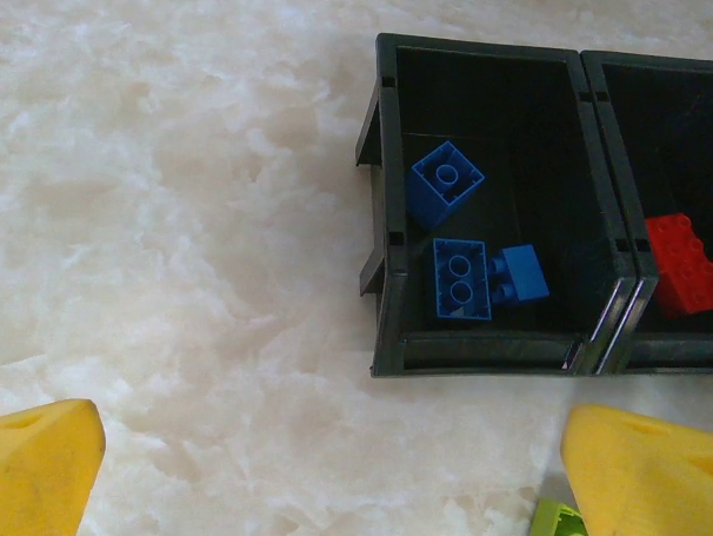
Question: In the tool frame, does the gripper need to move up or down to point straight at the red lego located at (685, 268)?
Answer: Down.

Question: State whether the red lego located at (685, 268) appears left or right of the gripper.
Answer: Right.

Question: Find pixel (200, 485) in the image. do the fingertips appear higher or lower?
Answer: Higher.

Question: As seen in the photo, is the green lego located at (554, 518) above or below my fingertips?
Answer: Below.

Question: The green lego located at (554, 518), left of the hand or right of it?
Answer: Right.

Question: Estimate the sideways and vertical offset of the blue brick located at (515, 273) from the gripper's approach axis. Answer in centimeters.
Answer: 10cm right and 5cm down.

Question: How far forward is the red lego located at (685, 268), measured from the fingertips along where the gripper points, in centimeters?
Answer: 19cm.

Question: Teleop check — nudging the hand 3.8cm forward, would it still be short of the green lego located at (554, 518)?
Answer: Yes.

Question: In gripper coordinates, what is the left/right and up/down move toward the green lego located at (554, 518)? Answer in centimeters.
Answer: 11cm right and 15cm down.

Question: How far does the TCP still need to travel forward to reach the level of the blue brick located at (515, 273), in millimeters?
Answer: 161mm.

